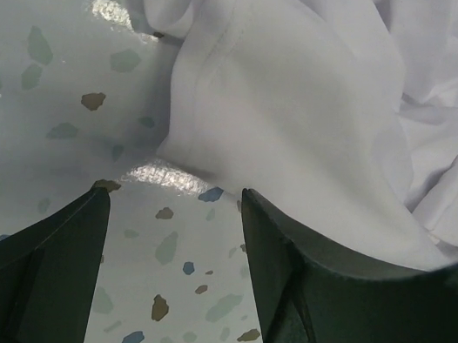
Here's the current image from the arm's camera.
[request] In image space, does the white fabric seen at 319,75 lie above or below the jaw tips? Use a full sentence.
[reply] In the picture, the white fabric seen at 319,75 is above the jaw tips.
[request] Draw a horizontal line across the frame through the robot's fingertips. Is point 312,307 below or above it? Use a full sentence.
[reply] Point 312,307 appears below the robot's fingertips in the frame.
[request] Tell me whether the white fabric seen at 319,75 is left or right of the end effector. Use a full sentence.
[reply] The white fabric seen at 319,75 is positioned to the gripper's right.
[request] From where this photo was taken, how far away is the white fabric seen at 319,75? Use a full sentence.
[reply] The estimated depth of the white fabric seen at 319,75 from the camera is 174 mm.
